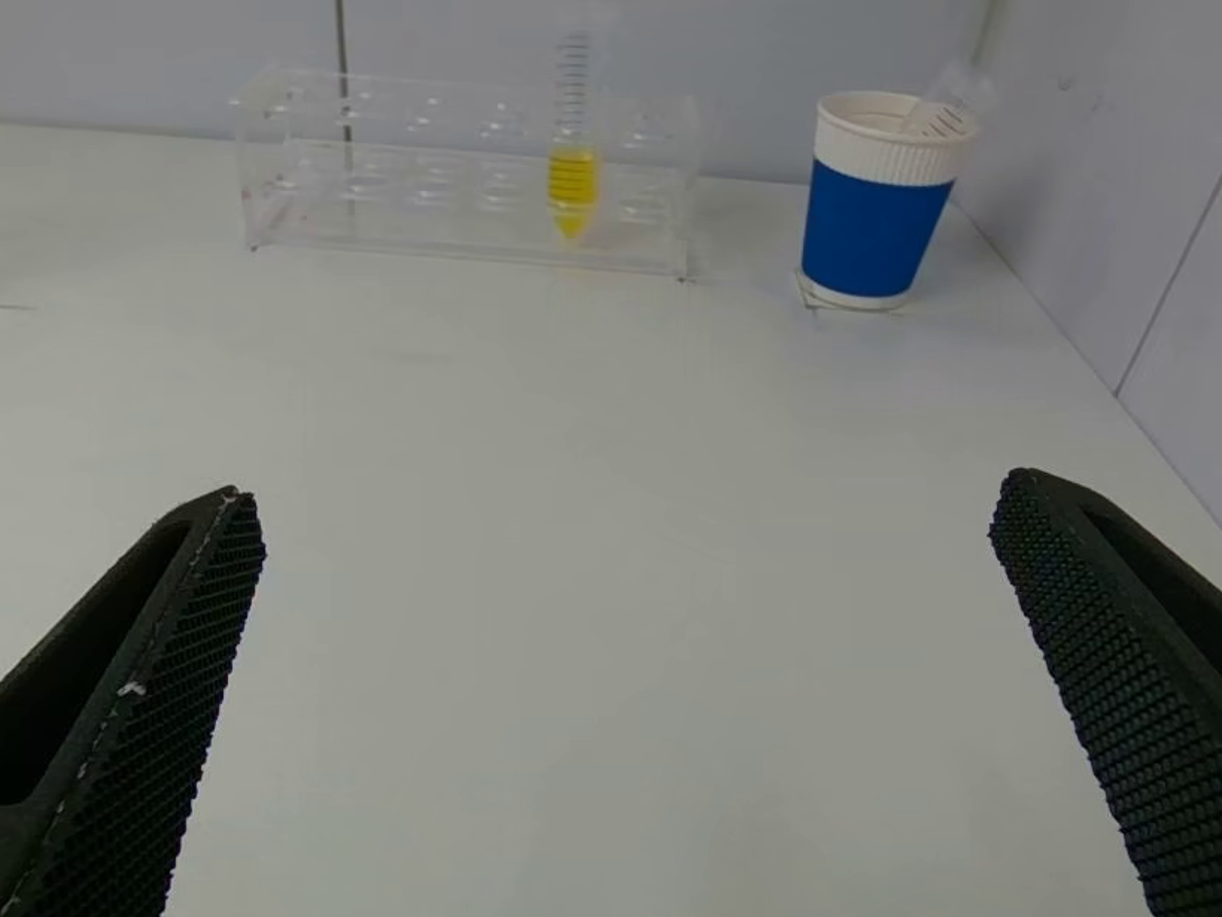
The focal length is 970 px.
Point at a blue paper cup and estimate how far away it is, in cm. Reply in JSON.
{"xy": [885, 166], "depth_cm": 45.1}
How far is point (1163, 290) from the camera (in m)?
0.421
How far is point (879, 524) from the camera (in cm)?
35.9
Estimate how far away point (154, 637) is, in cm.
9.7
